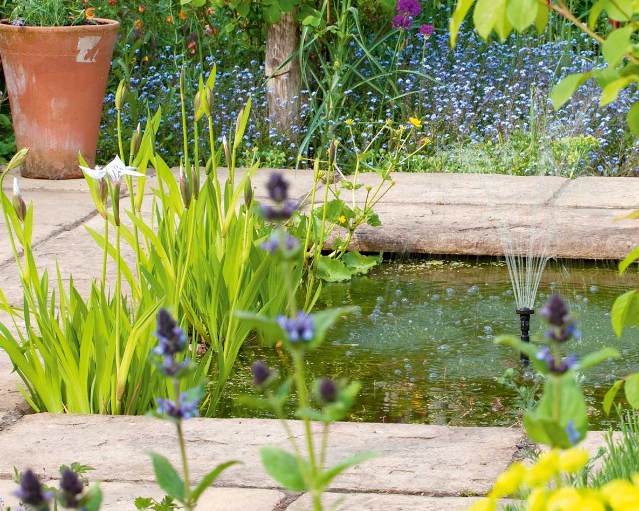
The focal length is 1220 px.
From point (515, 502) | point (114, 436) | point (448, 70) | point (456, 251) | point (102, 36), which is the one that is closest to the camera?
point (515, 502)

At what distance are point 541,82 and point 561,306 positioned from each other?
5.12 meters

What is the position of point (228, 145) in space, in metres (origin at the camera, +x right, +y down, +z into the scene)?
(-0.23, -0.28, 3.10)

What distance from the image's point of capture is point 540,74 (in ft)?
19.7

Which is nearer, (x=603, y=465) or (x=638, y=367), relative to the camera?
(x=603, y=465)

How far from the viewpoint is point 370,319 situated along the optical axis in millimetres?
3752

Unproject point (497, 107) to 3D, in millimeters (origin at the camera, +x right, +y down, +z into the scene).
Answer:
(865, -720, 5928)

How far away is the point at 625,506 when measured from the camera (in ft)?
3.27

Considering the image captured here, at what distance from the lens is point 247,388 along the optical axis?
3188 mm

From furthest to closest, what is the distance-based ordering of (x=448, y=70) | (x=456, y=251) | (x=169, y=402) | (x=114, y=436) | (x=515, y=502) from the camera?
1. (x=448, y=70)
2. (x=456, y=251)
3. (x=114, y=436)
4. (x=515, y=502)
5. (x=169, y=402)

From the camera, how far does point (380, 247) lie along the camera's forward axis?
4364mm

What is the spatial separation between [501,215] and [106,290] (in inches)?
58.3

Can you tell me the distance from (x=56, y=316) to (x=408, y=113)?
8.93ft

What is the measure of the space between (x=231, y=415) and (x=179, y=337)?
1.99 m

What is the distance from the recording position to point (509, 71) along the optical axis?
625 centimetres

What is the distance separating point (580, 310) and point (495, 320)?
0.29 metres

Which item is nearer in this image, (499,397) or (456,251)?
(499,397)

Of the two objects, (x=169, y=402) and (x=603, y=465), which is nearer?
(x=169, y=402)

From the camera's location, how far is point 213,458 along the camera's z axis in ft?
7.90

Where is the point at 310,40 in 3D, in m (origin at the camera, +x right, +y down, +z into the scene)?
(-0.04, -0.98, 5.53)

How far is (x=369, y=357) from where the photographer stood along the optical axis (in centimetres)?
342

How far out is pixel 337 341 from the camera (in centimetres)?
358

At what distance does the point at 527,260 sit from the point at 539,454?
88.5 inches
